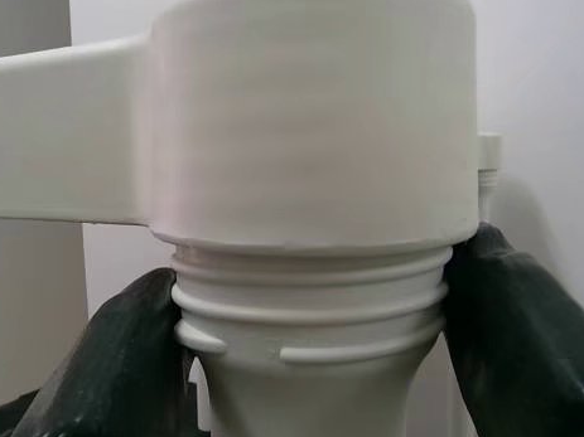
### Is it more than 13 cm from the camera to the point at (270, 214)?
no

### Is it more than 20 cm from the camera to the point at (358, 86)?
no

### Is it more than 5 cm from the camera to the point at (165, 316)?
yes

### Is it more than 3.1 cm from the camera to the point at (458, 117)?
yes

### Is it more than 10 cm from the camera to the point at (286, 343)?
no

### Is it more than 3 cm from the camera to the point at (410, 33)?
yes

